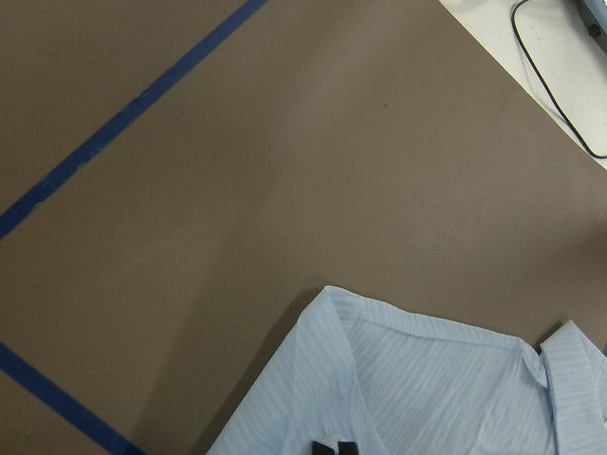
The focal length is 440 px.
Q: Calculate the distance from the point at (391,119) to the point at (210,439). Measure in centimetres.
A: Roughly 25.4 cm in a straight line.
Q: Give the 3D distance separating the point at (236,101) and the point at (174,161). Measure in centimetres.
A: About 6.0 cm.
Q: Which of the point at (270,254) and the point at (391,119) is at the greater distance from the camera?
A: It would be the point at (391,119).
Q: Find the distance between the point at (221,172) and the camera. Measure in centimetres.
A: Around 28.7 cm.
